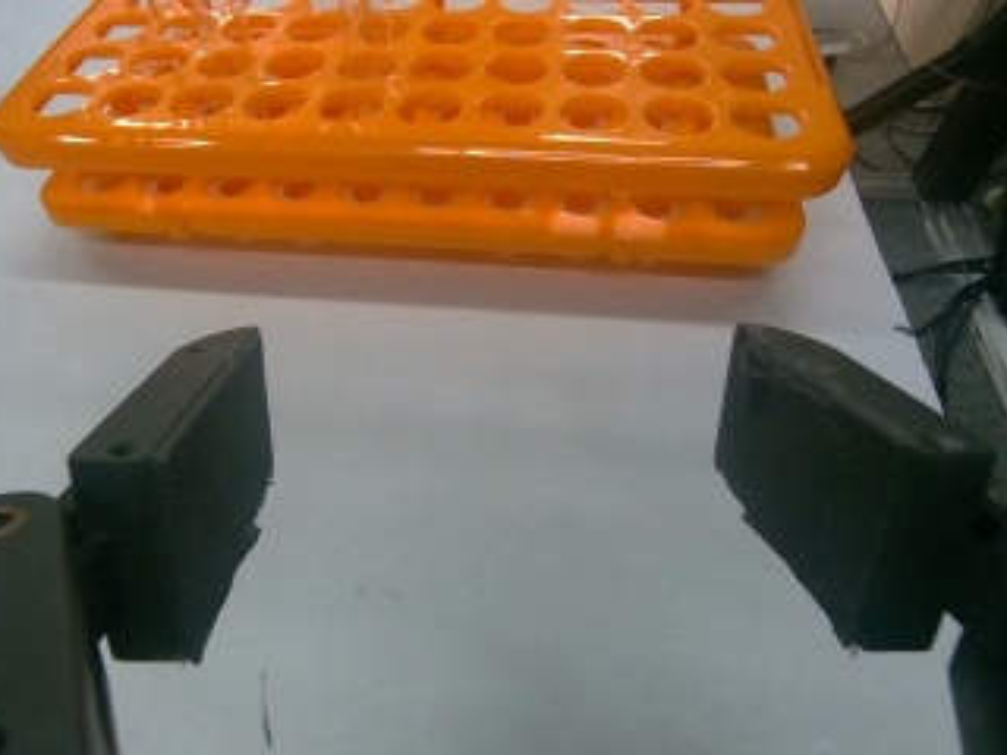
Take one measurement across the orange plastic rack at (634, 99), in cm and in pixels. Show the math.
Real size ≈ 23.8 cm
Edge pixels: (1, 100), (832, 100)
Apparent size = 832 − 1 = 831 px
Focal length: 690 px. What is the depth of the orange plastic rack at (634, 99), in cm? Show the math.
Distance from the camera = focal length × real size / apparent size = 690 × 23.8 / 831 = 19.8 cm
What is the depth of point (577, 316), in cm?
20.3
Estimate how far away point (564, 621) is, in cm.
14.9
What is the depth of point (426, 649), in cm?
14.7
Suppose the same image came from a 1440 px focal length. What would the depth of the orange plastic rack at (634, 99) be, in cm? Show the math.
Distance from the camera = focal length × real size / apparent size = 1440 × 23.8 / 831 = 41.2 cm
